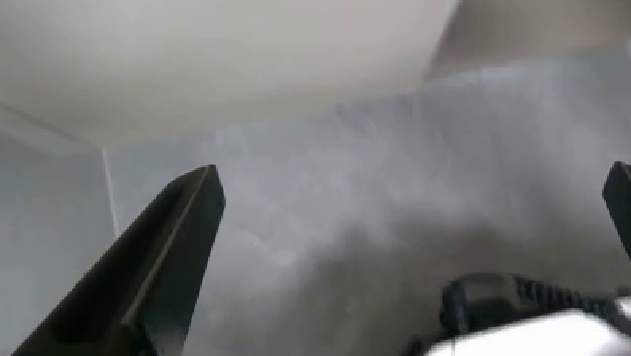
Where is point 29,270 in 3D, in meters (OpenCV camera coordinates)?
(-0.267, 0.088, 0.510)

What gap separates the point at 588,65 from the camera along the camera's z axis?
73.1cm

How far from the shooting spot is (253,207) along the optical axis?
0.71 metres

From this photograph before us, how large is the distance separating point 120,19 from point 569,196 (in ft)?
2.06

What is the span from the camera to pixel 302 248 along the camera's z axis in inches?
27.79

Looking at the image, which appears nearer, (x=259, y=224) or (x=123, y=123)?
(x=123, y=123)

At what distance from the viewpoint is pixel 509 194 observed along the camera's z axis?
712 millimetres

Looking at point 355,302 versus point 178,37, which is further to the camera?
point 355,302

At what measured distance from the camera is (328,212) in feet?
2.33

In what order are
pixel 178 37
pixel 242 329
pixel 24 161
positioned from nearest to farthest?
1. pixel 178 37
2. pixel 24 161
3. pixel 242 329

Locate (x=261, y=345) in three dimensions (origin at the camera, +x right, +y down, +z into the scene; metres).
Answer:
(-0.073, 0.227, 0.695)

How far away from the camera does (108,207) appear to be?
2.298 feet

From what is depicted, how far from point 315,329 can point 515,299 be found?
0.30 metres

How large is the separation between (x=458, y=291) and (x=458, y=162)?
0.24 m

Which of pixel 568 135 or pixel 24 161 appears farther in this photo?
pixel 568 135

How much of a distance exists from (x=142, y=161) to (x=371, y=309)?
0.36 m

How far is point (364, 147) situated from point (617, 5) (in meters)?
0.37

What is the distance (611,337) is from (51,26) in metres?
0.52

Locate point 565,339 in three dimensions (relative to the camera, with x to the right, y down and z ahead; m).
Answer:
(0.237, 0.154, 0.457)

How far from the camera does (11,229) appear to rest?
49.6cm

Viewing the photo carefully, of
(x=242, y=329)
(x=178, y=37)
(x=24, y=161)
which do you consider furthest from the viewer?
(x=242, y=329)

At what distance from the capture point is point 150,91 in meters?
0.47

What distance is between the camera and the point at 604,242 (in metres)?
0.70
